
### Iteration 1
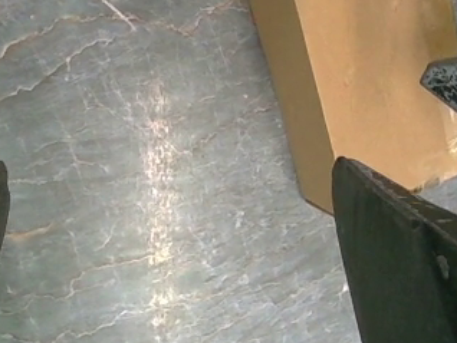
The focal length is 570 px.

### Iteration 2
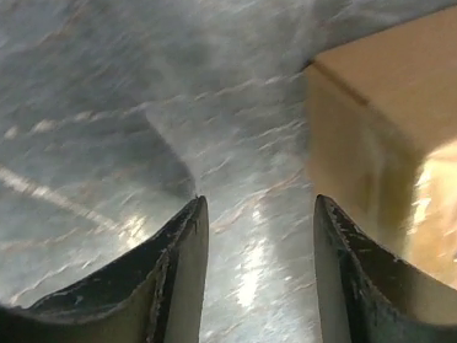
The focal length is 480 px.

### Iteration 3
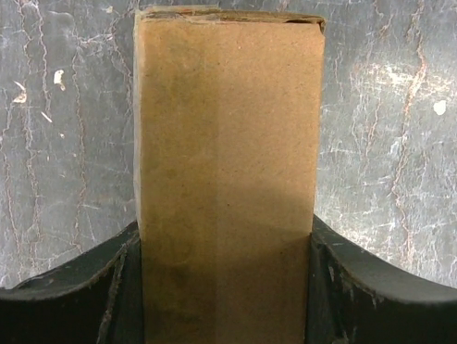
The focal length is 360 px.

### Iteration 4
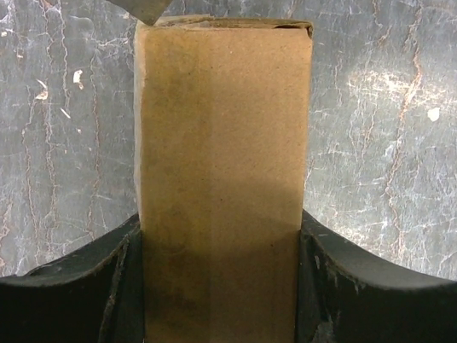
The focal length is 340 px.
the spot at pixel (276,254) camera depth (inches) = 4.2
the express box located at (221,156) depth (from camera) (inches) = 3.9
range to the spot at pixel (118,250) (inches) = 3.5
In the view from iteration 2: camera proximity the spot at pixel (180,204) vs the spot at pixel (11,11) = spot at pixel (11,11)
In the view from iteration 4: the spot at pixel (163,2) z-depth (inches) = 3.3
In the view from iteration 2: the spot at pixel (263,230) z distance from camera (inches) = 7.0
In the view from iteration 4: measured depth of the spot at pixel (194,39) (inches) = 3.7
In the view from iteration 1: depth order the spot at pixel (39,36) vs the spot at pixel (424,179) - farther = spot at pixel (424,179)
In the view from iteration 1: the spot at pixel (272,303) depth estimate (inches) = 14.5
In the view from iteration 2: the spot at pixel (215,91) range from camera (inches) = 5.3
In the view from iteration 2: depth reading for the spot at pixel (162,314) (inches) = 3.3
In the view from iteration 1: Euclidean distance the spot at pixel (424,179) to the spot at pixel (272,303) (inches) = 4.7
